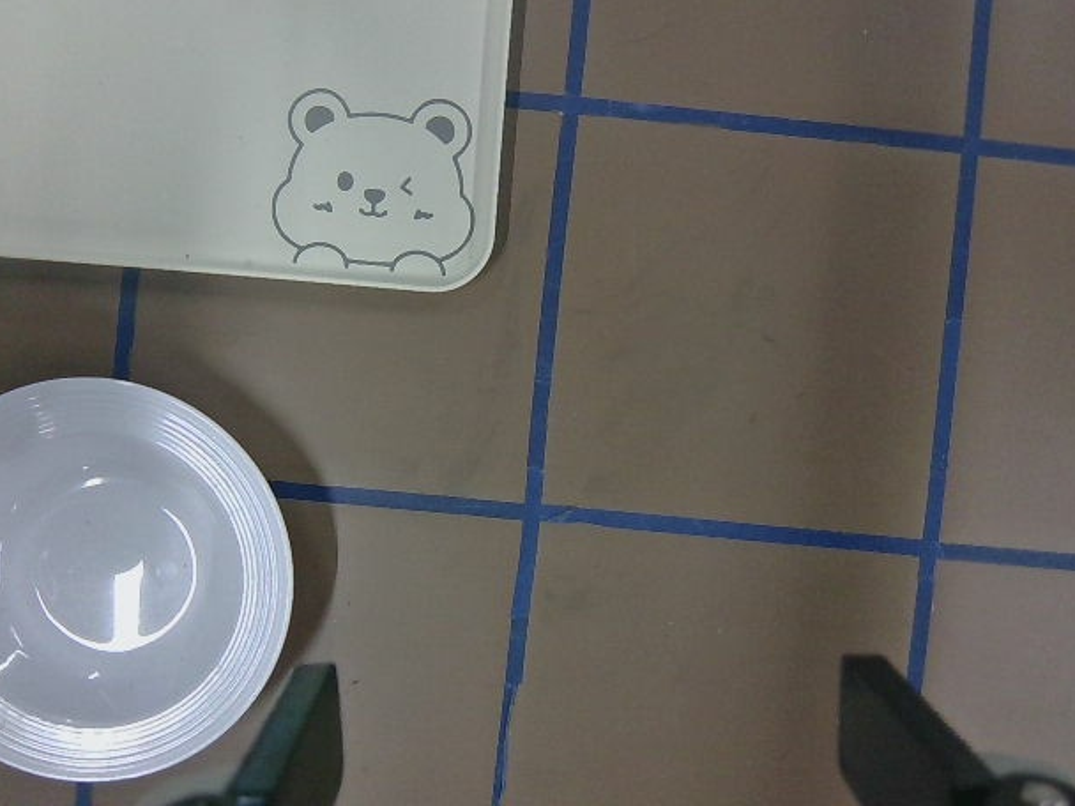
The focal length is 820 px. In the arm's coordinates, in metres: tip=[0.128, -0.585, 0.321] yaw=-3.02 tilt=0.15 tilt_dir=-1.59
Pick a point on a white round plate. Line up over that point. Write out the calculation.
White round plate: pixel (124, 559)
Going straight down, the gripper lands at: (535, 502)
Error right in the image ≈ -0.240 m
Error up in the image ≈ -0.027 m
Image right, in the arm's axes = (cos(yaw), sin(yaw)) = (cos(-3.02), sin(-3.02)) = (-0.993, -0.121)
Image up, in the arm's axes = (-sin(yaw), cos(yaw)) = (0.121, -0.993)
Move = error right × image right + error up × image up = -0.240 × (-0.993, -0.121) + (-0.027) × (0.121, -0.993) = (0.235, 0.056) m
Goal = tip + move = (0.128, -0.585) + (0.235, 0.056) = (0.363, -0.529) m
Distance to move = √(0.235² + 0.056²) = 0.242 m
Already lined up (within 0.02 m)? 0.242 ≥ 0.02, so no
